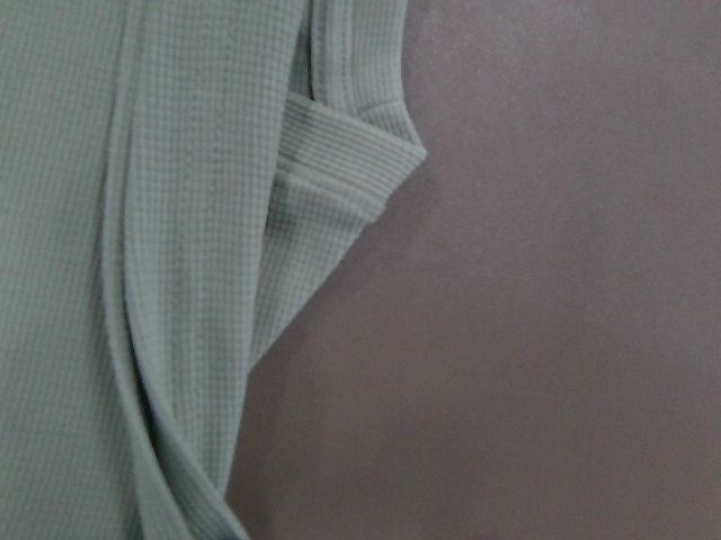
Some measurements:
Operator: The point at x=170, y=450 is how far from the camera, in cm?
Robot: Close to 13.5cm.
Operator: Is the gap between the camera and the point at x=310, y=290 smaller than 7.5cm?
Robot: no
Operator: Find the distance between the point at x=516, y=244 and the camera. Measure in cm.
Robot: 16.2cm, roughly.
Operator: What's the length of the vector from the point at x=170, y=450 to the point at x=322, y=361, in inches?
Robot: About 1.8in, straight-line.
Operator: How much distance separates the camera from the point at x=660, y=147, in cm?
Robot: Around 16.9cm.
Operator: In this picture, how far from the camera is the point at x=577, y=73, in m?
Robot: Its depth is about 0.163m.
